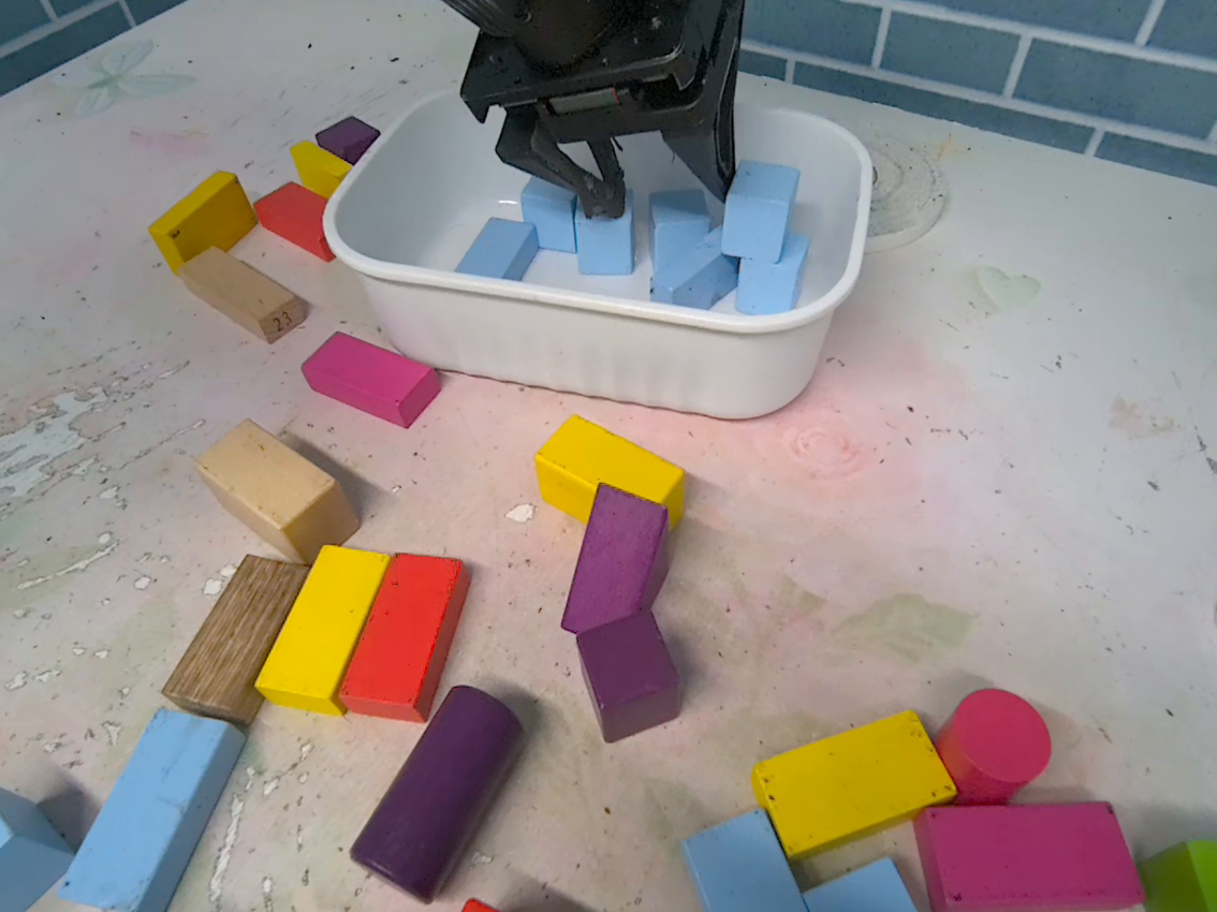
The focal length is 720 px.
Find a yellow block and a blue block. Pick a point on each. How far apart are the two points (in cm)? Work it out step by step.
Yellow block: at (850, 783), depth ≈ 23.8 cm
Blue block: at (128, 868), depth ≈ 23.0 cm
Difference in the image plane ≈ 23.3 cm
Depth difference = 23.8 - 23.0 = 0.8 cm
Straight-line distance = sqrt(difference in the image plane^2 + depth difference^2) = sqrt(23.3^2 + 0.8^2) = 23.3 cm
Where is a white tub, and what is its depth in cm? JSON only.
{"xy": [571, 332], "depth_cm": 31.8}
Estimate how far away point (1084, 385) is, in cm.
35.7
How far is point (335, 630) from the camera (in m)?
0.273
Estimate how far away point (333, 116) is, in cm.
52.2
